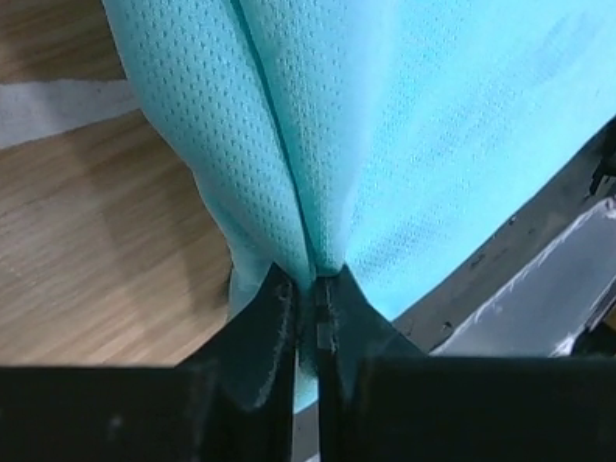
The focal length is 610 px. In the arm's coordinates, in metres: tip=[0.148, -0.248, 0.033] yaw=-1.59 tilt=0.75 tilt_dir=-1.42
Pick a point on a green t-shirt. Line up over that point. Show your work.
Green t-shirt: at (448, 13)
Going straight down, the gripper lands at: (248, 208)
Offset right in the picture ~ 0.046 m
Offset up in the picture ~ 0.049 m
Picture right, in the arm's axes = (cos(yaw), sin(yaw)) = (cos(-1.59), sin(-1.59)) = (-0.019, -1.000)
Picture up, in the arm's axes = (-sin(yaw), cos(yaw)) = (1.000, -0.019)
Move = offset right * picture right + offset up * picture up = 0.046 * (-0.019, -1.000) + 0.049 * (1.000, -0.019) = (0.048, -0.047) m
Goal = tip + move = (0.148, -0.248) + (0.048, -0.047) = (0.196, -0.295) m
Length of the move = sqrt(0.048**2 + (-0.047)**2) = 0.067 m
Lined up to begin with (within 0.02 m)? 0.067 >= 0.02, so no
